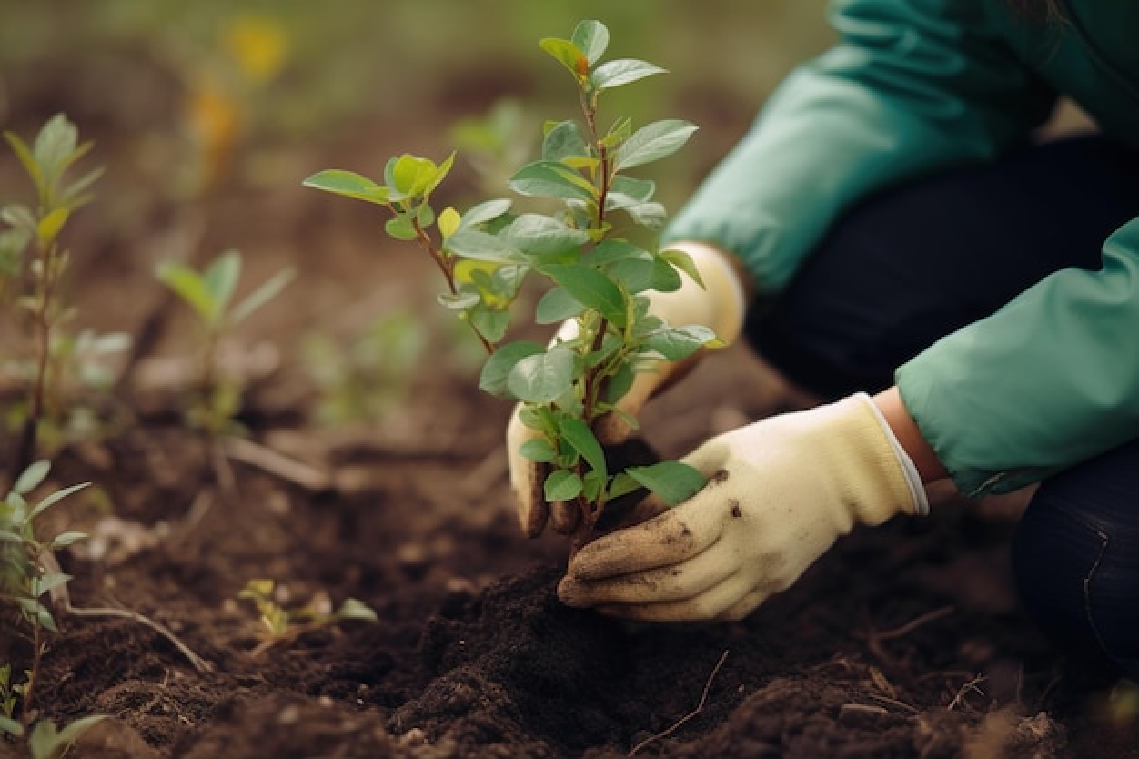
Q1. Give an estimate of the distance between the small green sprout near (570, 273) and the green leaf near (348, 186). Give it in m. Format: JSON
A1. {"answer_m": 0.123}

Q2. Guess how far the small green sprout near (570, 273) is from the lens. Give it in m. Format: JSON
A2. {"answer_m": 0.903}

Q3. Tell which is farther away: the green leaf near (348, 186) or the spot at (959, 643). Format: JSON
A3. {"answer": "spot at (959, 643)"}

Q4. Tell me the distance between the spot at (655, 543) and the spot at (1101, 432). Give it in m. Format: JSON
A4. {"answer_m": 0.258}

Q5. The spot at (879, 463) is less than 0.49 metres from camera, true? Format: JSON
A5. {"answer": false}

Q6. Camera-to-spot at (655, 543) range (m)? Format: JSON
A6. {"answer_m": 0.976}

